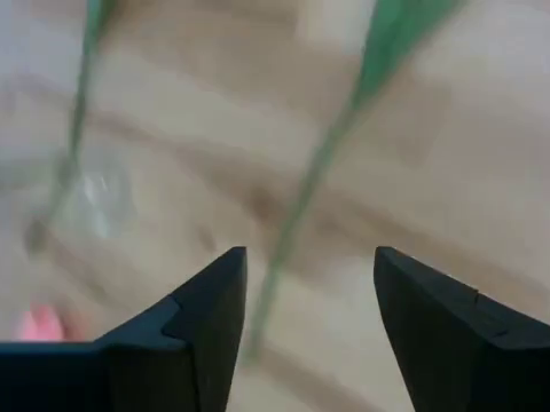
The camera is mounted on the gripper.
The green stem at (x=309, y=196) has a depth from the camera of 21.7 cm.
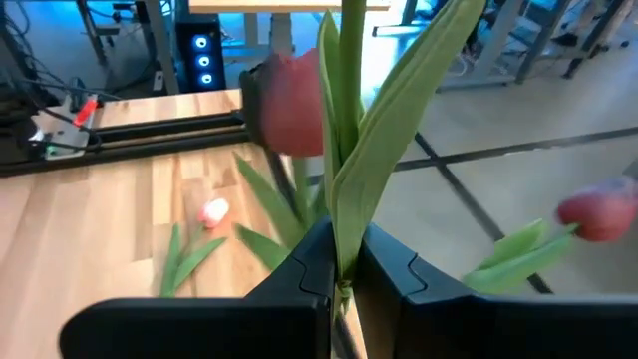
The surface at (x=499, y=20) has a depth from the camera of 233.6 cm.
